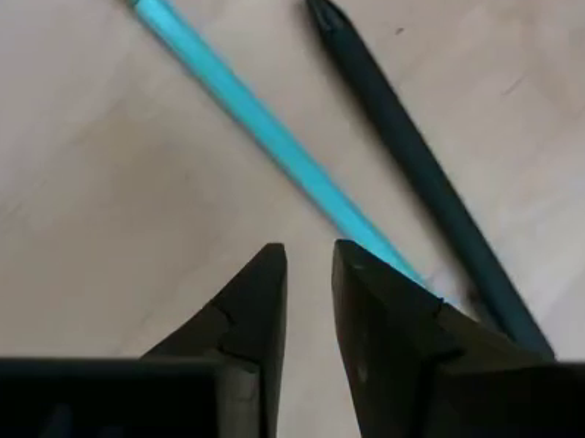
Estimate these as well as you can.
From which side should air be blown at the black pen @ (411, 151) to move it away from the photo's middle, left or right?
Left

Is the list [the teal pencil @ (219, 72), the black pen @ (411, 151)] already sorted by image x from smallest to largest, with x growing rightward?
Yes

